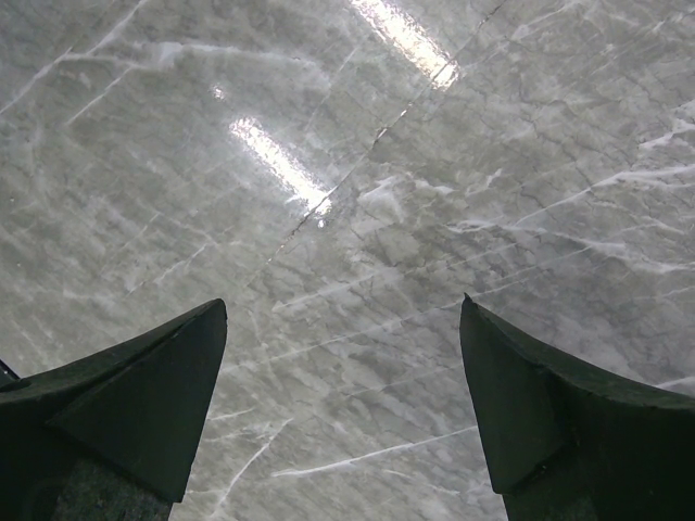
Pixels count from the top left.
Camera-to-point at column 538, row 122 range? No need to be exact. 8 inches
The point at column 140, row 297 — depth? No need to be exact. 11 inches
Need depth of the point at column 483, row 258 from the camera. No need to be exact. 8 inches
